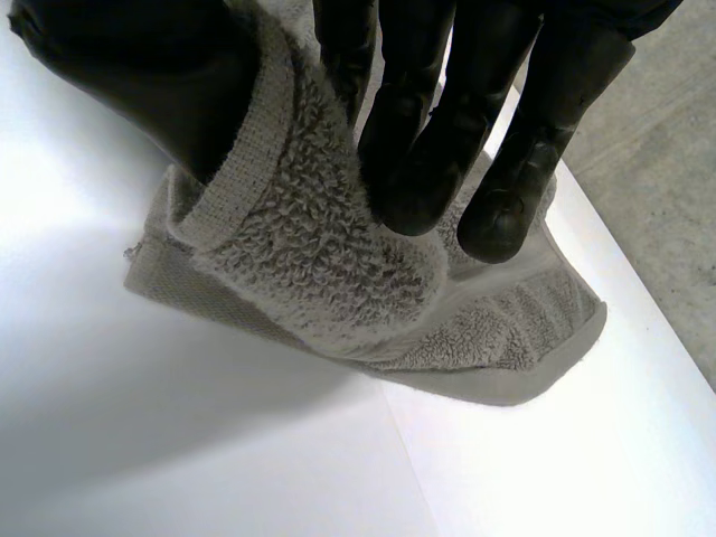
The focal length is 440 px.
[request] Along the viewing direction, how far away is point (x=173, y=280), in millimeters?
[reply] Maybe 152 mm.
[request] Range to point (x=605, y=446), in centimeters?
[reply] The camera is 29.3 cm from point (x=605, y=446).
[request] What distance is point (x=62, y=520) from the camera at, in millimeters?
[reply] 108 mm or so.
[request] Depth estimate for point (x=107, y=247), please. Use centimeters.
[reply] Approximately 14.8 cm.
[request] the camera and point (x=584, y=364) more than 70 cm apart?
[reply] No.
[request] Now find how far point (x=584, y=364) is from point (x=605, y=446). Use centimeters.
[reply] It's about 6.5 cm.
